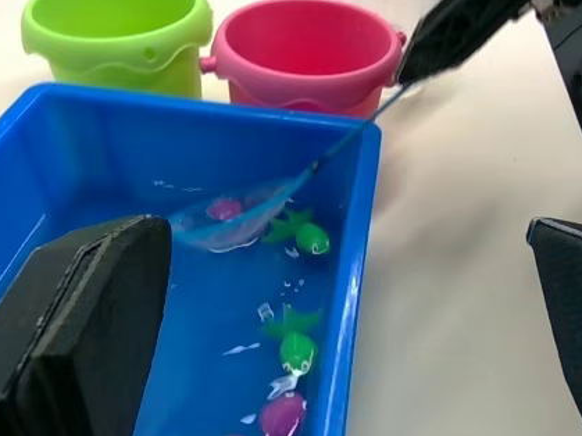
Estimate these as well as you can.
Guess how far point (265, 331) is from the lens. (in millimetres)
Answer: 249 mm
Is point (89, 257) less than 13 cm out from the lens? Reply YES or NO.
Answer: YES
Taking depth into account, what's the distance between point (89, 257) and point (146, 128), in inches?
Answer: 9.5 in
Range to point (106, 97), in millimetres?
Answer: 295 mm
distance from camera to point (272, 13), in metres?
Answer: 0.347 m
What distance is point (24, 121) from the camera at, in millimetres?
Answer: 283 mm
